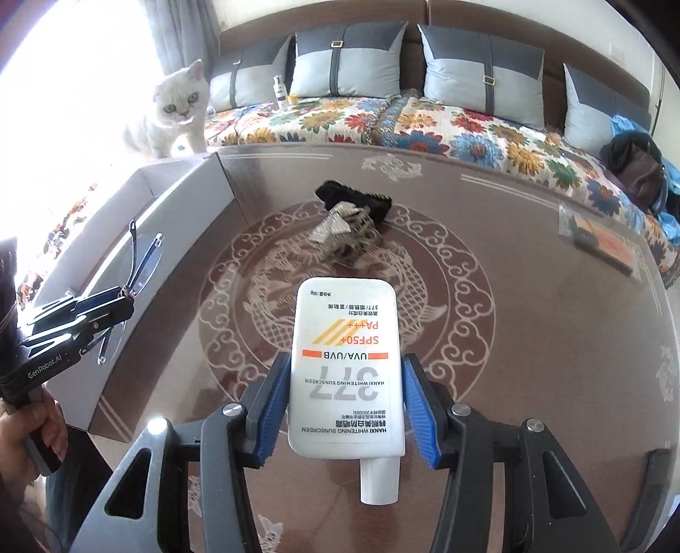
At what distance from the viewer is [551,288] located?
26.5 cm

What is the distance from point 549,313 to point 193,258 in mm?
507

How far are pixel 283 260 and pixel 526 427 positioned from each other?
31.6 cm

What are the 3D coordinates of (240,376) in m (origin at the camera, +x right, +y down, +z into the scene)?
(-0.109, 0.089, 0.251)

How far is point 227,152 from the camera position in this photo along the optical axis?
1.910 feet

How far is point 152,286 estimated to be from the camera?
1.043ft

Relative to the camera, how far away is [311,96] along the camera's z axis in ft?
3.29

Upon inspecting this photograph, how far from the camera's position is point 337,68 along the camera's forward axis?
0.86m

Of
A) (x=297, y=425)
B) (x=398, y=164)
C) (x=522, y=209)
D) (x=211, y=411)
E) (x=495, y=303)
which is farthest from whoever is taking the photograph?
(x=398, y=164)

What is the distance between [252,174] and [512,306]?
51.3 cm

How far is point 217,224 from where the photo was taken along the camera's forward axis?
1.303 feet

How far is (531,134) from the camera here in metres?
0.70

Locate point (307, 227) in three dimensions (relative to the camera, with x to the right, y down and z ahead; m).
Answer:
(-0.052, -0.092, 0.363)

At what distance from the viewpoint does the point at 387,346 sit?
0.376ft

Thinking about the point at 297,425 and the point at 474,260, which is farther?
the point at 474,260

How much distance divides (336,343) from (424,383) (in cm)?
4.2

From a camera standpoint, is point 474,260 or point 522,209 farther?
point 522,209

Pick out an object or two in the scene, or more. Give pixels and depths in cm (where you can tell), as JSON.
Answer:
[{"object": "flat packet", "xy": [604, 243]}, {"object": "silver bow", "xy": [349, 217], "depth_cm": 29.5}, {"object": "floral cover", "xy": [383, 119], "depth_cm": 74.1}, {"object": "white sunscreen tube", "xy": [347, 370], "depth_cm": 10.8}]
